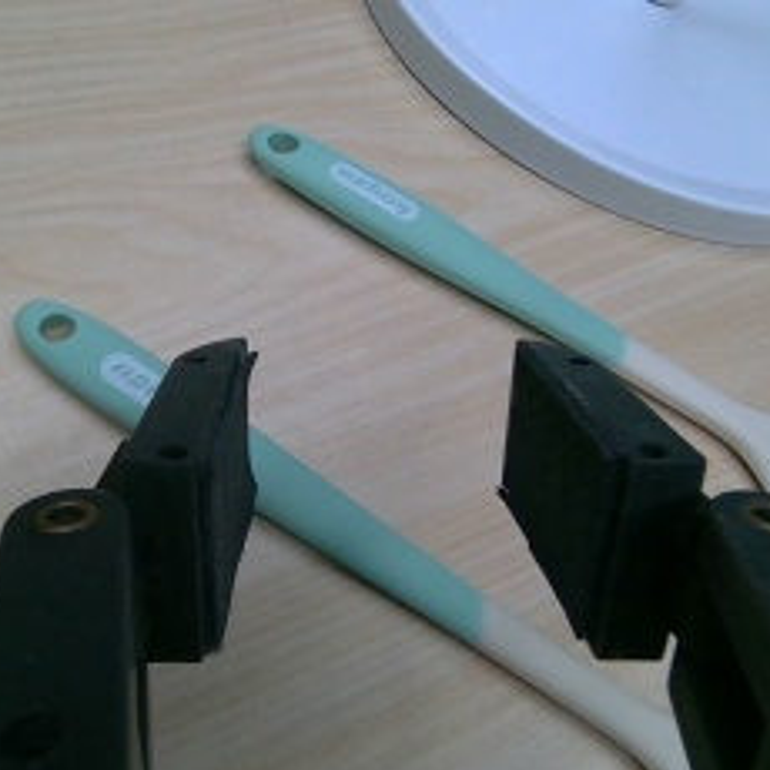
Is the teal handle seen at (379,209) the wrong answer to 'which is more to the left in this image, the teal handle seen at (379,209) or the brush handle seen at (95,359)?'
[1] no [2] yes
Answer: 2
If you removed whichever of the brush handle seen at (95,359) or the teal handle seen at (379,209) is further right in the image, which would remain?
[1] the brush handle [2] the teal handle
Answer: 1
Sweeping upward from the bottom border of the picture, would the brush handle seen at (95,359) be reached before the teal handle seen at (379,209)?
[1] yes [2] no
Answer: 1
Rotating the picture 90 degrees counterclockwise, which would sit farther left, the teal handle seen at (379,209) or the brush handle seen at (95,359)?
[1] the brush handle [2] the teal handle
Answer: 2
